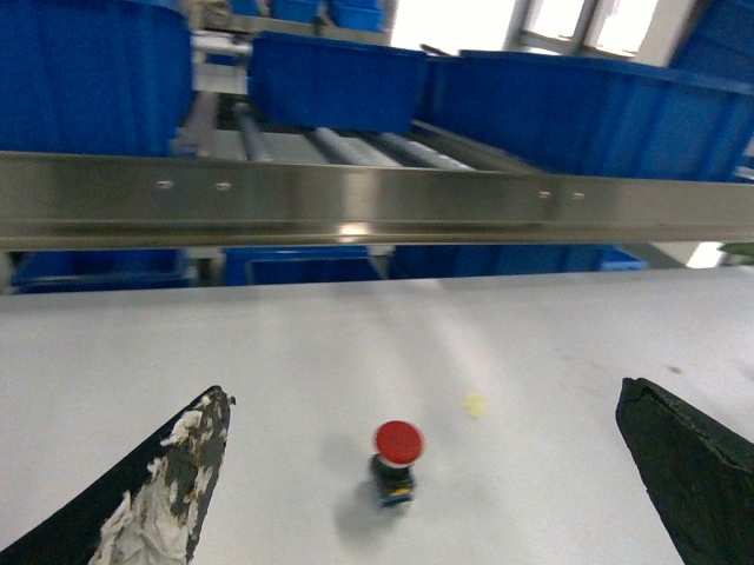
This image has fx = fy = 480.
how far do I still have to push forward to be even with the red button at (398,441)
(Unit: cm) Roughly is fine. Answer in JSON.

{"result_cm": 18}

